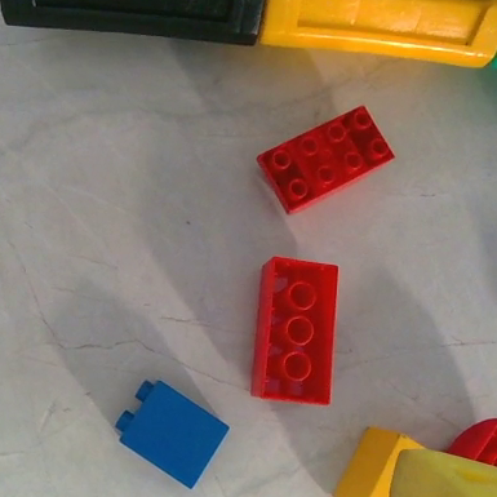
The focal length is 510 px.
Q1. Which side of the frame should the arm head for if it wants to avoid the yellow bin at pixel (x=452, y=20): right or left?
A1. left

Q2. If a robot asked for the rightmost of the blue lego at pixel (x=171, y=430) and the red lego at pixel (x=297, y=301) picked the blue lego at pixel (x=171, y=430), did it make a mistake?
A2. yes

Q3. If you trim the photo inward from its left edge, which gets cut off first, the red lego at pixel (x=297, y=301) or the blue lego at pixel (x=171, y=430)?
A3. the blue lego

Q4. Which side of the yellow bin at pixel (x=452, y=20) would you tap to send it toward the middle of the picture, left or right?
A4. right

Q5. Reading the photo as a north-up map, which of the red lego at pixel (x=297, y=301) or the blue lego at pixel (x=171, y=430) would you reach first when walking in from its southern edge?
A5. the blue lego

